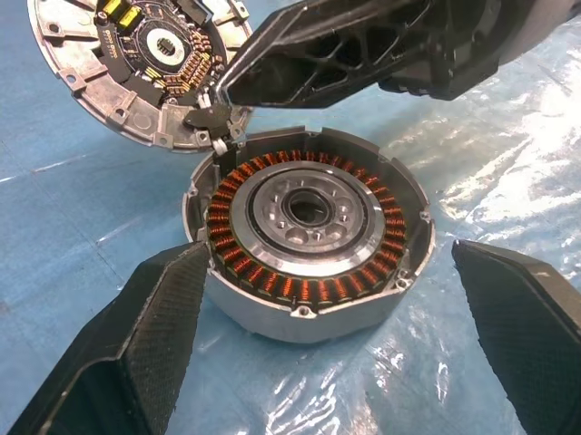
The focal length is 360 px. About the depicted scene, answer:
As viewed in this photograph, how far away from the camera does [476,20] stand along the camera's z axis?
10.9cm

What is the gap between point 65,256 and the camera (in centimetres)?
14.6

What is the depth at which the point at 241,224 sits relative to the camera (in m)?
0.131

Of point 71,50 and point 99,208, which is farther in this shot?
point 99,208

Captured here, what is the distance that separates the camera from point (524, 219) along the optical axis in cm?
18.2

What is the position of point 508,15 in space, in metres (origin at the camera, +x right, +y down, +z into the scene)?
(0.068, -0.065, 0.109)

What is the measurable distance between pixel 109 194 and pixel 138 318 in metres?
0.128

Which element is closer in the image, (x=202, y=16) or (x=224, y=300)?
(x=224, y=300)

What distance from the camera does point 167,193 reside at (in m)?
0.172

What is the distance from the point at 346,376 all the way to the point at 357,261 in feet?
0.135

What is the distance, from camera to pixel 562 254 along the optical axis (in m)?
0.169

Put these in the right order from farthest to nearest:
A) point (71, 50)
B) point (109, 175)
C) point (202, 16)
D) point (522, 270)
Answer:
point (109, 175)
point (202, 16)
point (71, 50)
point (522, 270)

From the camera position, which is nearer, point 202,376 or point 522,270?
point 522,270

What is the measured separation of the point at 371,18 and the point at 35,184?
0.170 metres

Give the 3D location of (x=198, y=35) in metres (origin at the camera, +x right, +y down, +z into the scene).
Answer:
(-0.041, -0.082, 0.154)

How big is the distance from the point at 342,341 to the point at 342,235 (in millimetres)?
40

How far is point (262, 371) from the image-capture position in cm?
12.3

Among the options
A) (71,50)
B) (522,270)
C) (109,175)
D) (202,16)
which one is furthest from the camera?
(109,175)

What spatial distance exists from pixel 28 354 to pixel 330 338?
106 mm

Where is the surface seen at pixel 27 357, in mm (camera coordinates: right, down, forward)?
(-91, 47, 119)

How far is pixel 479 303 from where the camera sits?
0.304 feet

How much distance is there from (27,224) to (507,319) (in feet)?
0.605

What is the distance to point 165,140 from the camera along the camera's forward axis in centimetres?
13.2
